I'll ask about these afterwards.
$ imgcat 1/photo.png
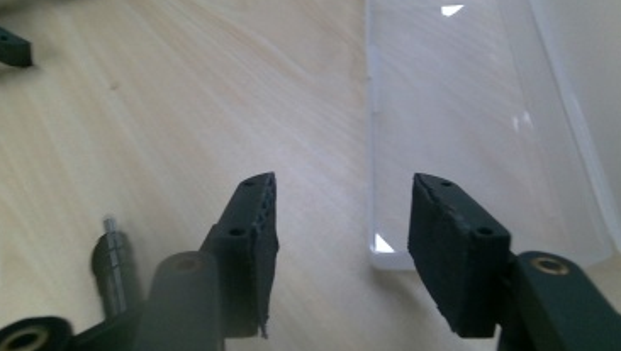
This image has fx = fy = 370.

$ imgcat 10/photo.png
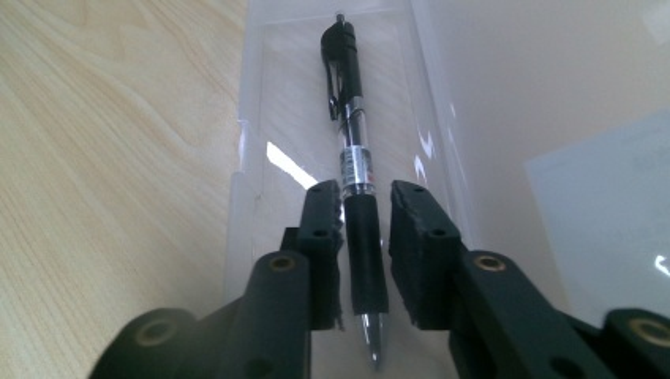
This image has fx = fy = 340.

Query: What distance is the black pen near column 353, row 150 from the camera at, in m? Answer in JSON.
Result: {"answer_m": 0.110}
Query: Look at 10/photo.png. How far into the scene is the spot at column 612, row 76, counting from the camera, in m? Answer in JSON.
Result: {"answer_m": 0.146}
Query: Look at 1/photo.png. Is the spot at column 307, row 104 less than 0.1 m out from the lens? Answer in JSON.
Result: {"answer": false}
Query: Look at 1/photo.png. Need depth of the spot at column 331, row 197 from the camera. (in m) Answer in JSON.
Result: {"answer_m": 0.152}
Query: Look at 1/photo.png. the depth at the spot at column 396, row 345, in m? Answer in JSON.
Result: {"answer_m": 0.121}
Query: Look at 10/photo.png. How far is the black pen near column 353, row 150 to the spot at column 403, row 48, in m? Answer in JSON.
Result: {"answer_m": 0.080}
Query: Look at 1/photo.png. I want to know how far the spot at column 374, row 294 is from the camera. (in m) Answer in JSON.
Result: {"answer_m": 0.130}
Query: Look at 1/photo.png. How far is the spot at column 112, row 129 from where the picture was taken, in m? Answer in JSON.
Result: {"answer_m": 0.190}
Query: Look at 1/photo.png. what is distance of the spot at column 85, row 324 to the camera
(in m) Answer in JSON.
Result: {"answer_m": 0.139}
